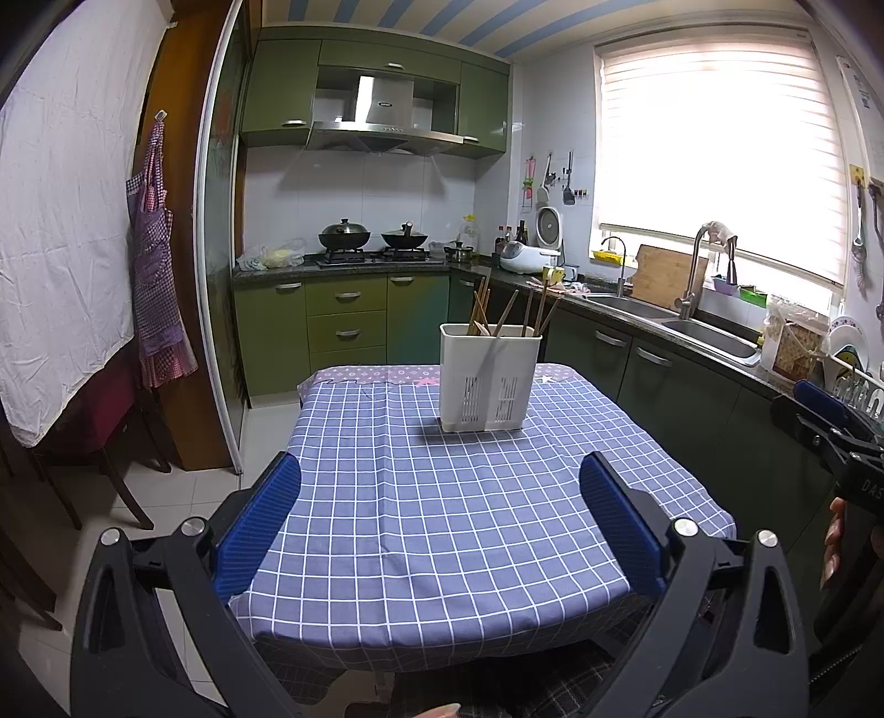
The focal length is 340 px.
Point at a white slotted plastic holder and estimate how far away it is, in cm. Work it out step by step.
Pixel: (486, 375)
Edges: (440, 377), (533, 378)
Size in the image = √((533 − 440)² + (378 − 377)²) = 93 px
Physical size ≈ 14.0 cm
Depth = focal length × physical size / size in the image = 340 × 14.0 / 93 = 51.2 cm
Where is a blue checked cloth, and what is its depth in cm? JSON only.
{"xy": [425, 547], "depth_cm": 31.7}
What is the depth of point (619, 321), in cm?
100.5
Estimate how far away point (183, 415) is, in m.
1.16
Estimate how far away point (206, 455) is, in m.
1.26
